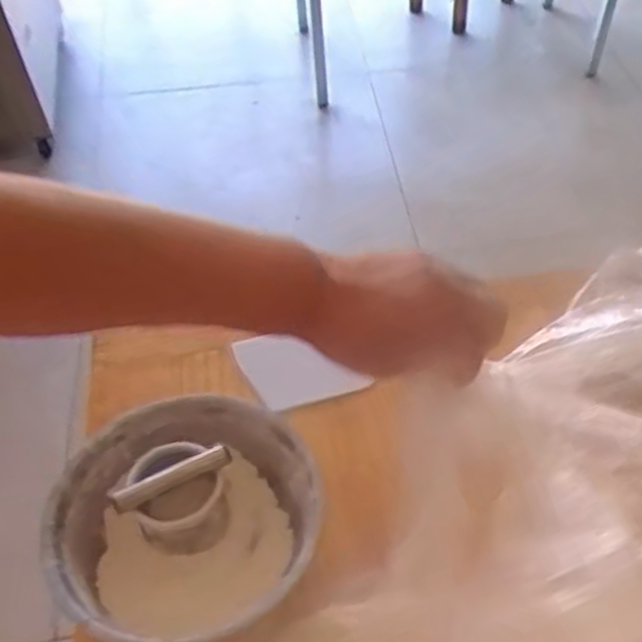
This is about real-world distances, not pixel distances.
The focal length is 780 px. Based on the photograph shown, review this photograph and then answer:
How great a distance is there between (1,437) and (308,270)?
1.235 m

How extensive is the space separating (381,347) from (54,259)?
173mm

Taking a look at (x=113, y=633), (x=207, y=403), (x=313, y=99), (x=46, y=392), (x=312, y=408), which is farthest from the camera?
(x=313, y=99)

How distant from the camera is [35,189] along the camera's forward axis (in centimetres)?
38.8

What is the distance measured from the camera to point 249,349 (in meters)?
0.909

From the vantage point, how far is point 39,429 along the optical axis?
4.922 feet

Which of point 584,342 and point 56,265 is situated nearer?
point 56,265

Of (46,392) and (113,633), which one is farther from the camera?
(46,392)

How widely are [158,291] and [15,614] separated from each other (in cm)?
139.2

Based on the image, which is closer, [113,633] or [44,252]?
[44,252]

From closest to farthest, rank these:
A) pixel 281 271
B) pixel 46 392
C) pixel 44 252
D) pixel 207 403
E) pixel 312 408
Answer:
pixel 44 252 → pixel 281 271 → pixel 207 403 → pixel 312 408 → pixel 46 392

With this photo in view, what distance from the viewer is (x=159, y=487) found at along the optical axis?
66.5 centimetres

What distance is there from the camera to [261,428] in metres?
0.723

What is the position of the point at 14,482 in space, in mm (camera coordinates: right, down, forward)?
(-574, 306, 1533)

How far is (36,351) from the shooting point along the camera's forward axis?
1414 millimetres

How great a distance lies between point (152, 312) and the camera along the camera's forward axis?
42.3cm

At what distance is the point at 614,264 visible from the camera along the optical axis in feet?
2.760

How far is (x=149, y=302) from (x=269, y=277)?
0.209 ft

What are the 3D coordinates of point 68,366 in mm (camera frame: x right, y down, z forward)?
(-441, 81, 1428)

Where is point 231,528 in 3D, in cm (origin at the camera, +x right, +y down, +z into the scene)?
(-8.1, 19.1, 72.2)

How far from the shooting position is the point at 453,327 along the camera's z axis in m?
0.422

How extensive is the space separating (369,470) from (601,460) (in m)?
0.346

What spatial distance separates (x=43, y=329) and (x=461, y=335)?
21.7cm
